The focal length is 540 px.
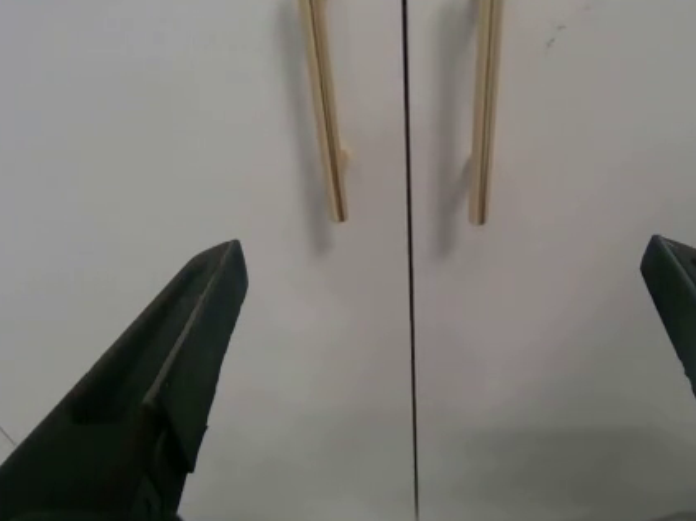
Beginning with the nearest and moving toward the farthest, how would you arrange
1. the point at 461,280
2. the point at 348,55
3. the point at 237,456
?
the point at 348,55 → the point at 461,280 → the point at 237,456

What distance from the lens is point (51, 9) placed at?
26.8cm

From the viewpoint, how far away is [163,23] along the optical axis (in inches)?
10.48

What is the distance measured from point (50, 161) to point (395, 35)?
209 millimetres

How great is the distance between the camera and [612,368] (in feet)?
1.312

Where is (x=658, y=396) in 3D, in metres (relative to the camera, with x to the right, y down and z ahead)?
(0.266, 0.117, 0.420)

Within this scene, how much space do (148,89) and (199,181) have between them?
0.185 ft

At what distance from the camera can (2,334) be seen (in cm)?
42.4

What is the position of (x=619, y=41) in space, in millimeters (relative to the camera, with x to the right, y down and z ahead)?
(133, -107, 247)

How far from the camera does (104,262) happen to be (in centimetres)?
36.9

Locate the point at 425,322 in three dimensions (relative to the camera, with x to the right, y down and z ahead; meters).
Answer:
(0.057, 0.045, 0.382)

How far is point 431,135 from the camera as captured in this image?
11.40 inches

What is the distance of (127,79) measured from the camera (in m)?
0.287

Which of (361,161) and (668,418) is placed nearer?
(361,161)

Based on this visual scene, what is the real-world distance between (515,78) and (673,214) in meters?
0.138

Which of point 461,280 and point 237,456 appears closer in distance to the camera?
point 461,280

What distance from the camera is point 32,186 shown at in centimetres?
33.5

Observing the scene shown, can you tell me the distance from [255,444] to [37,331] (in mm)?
206

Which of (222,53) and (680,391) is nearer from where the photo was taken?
(222,53)

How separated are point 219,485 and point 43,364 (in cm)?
22.0

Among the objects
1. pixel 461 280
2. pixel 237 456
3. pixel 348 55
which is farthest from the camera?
pixel 237 456

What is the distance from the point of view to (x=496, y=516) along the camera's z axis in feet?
1.902

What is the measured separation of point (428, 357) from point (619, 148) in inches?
8.13
